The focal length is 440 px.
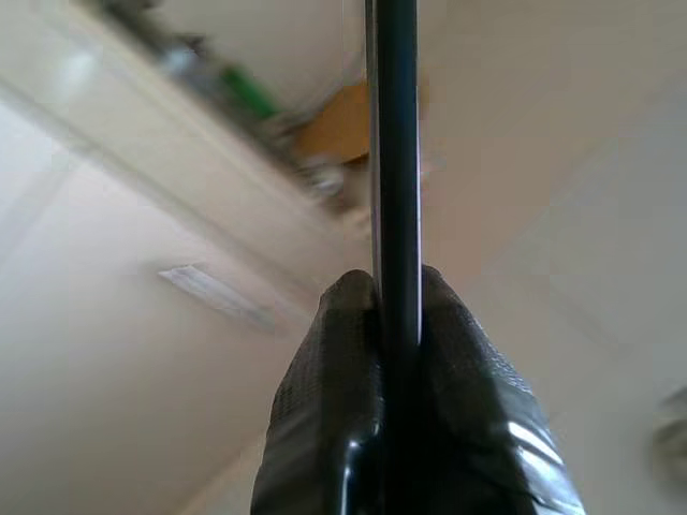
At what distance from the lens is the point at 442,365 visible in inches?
2.48

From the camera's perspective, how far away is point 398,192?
68mm

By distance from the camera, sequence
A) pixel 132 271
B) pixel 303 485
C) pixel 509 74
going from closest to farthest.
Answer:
pixel 303 485, pixel 132 271, pixel 509 74

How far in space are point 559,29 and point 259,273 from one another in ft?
2.242

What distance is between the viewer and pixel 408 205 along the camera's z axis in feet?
0.223

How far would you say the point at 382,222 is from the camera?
0.226 feet

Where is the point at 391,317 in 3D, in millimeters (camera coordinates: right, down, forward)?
(8, 10, 68)

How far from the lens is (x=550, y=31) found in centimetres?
76.5

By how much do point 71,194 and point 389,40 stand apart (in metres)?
0.424

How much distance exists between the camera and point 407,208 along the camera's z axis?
2.67 inches

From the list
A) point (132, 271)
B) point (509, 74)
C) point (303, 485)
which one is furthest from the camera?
point (509, 74)

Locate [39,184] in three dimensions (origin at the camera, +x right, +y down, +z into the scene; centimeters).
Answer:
(-27.3, -6.0, 39.0)

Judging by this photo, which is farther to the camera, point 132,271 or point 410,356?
point 132,271

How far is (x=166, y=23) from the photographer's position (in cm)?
84.2

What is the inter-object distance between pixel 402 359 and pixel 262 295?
1.542 feet

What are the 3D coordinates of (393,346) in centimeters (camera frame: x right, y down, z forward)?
(0.8, 1.5, 6.7)

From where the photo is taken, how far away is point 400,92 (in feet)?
0.222

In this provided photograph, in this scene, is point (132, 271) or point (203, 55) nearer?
point (132, 271)

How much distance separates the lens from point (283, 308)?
54.1cm

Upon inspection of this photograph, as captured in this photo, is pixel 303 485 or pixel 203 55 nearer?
pixel 303 485

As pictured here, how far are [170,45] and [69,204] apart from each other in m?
0.499

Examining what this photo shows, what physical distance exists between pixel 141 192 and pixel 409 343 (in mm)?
414
